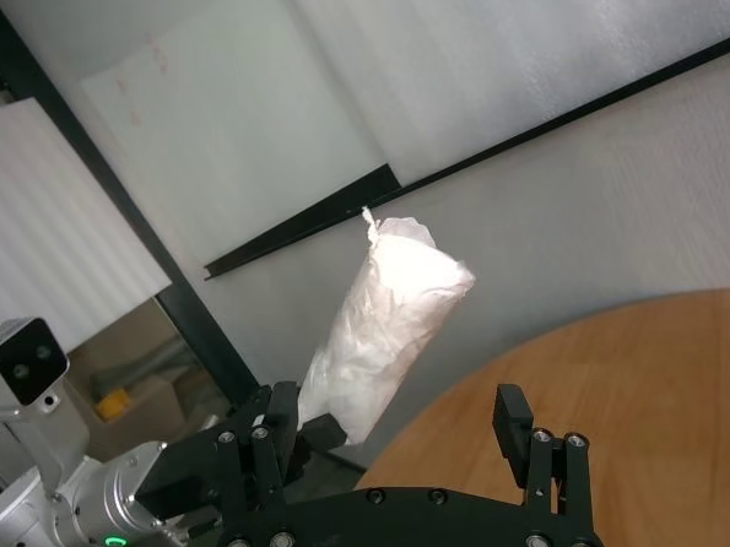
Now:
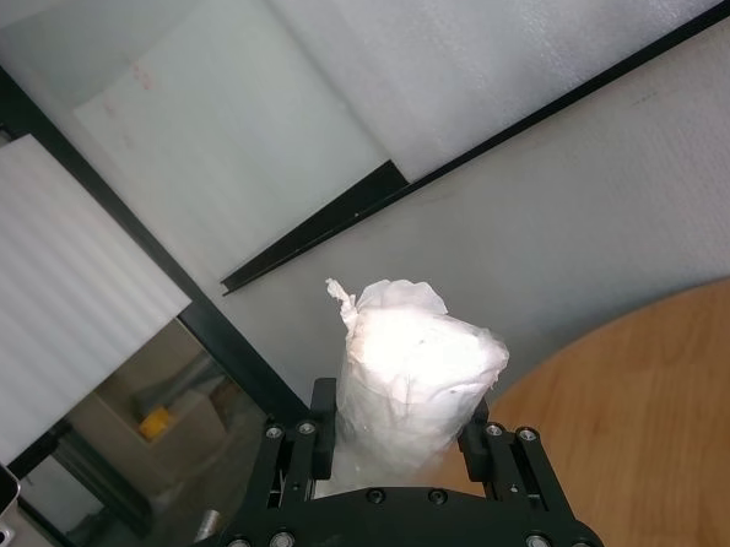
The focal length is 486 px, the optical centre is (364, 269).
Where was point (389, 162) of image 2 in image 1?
[386, 165]
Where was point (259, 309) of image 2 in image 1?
[238, 297]
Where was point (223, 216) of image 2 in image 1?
[218, 201]
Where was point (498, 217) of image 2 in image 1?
[476, 226]
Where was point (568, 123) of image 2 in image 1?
[544, 148]
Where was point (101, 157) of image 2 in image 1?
[102, 130]
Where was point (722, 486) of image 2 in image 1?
[627, 449]
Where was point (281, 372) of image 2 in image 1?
[250, 363]
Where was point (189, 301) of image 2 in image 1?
[169, 282]
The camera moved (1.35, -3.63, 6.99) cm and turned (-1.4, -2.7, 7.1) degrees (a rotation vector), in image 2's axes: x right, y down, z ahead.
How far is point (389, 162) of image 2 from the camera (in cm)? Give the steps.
In image 1: (386, 165)
Lens distortion: small
Without the rotation = (386, 165) rotated by (1.4, 2.7, -7.1) degrees = (395, 149)
Shift in y = 149 - 162 = -13 px
Pixels from centre = 149 - 269 = -120 px
Depth = (focal length · move down - pixels from centre · move ahead) / shift = (486 · (-3.63) - (-120) · 6.99) / (-13) = (-1764.18 - (-838.8)) / (-13) = -925.38 / (-13) = 71.2 cm
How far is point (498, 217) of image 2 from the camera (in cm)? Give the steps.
In image 1: (476, 226)
Lens distortion: small
Without the rotation = (476, 226) rotated by (1.4, 2.7, -7.1) degrees = (494, 198)
Shift in y = 198 - 217 = -19 px
Pixels from centre = 198 - 269 = -71 px
Depth = (focal length · move down - pixels from centre · move ahead) / shift = (486 · (-3.63) - (-71) · 6.99) / (-19) = (-1764.18 - (-496.29)) / (-19) = -1267.89 / (-19) = 66.7 cm
